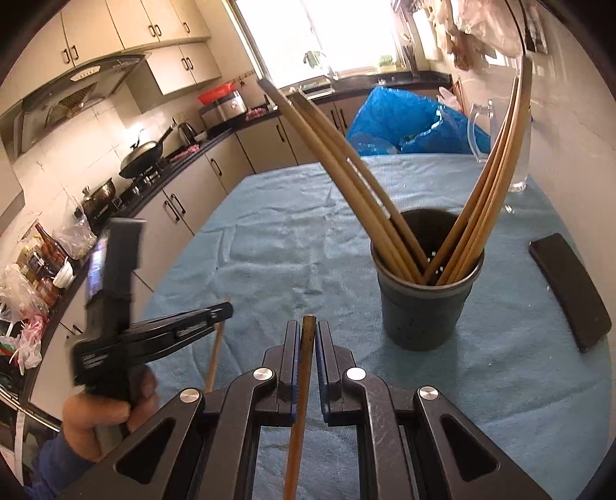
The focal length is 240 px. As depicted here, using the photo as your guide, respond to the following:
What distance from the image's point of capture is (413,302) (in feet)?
0.441

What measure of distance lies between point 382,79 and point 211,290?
5.652 ft

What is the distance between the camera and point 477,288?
0.662 feet

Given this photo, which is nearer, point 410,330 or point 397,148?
point 410,330

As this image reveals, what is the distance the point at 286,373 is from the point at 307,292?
196 millimetres

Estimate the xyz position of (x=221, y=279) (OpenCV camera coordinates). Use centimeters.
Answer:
(-12.4, 1.9, 34.5)

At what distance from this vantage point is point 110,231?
0.118 meters

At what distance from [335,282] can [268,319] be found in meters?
0.089

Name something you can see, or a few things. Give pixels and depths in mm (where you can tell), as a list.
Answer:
- dark utensil cup (427, 304): 131 mm
- stove counter (164, 172): 1071 mm
- blue plastic bag (404, 119): 588 mm
- glass pitcher (522, 160)

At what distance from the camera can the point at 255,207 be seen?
1.541ft

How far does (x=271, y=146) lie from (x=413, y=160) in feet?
4.220

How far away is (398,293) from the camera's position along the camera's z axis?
138 millimetres

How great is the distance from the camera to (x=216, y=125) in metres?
1.382

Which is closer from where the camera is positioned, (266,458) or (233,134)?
(266,458)

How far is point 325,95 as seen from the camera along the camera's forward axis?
1116 millimetres

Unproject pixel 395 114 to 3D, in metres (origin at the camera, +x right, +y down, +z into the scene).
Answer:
(0.285, -0.470, 0.580)

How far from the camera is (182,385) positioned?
232 millimetres

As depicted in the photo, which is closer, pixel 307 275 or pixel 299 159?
pixel 307 275
